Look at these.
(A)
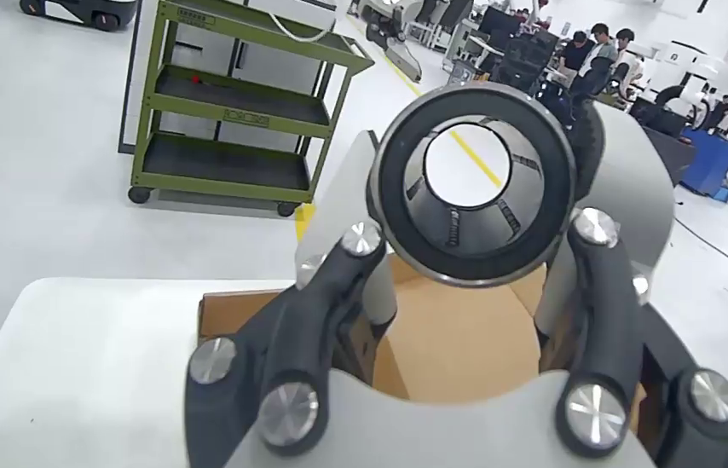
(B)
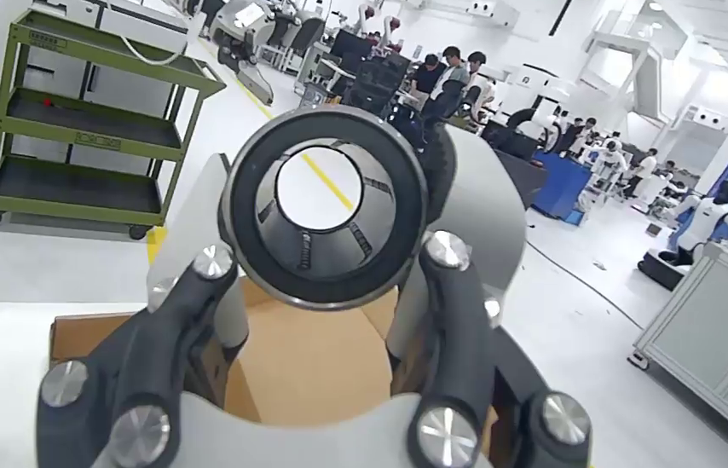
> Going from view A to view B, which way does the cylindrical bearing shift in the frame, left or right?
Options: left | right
left
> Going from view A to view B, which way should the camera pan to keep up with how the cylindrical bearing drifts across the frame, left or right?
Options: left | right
left
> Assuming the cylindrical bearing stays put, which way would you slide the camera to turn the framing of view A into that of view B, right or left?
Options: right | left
right
